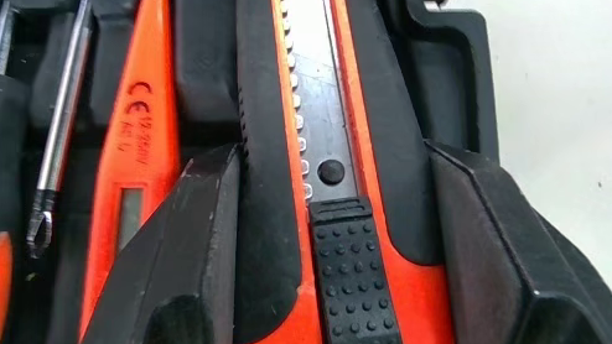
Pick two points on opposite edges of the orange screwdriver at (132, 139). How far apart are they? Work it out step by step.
Actual size ≈ 1.5 cm
Edges: (107, 133), (179, 151)
Size in the image = √((179 - 107)² + (151 - 133)²) = 74 px
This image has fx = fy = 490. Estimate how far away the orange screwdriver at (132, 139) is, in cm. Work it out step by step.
Distance = focal length · actual size / size in the image = 490 · 1.5 / 74 = 9.9 cm
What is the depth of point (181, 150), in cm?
11.0
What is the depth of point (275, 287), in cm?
8.7
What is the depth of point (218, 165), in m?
0.090
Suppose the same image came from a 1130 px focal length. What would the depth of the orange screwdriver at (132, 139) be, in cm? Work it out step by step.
Distance = focal length · actual size / size in the image = 1130 · 1.5 / 74 = 22.9 cm
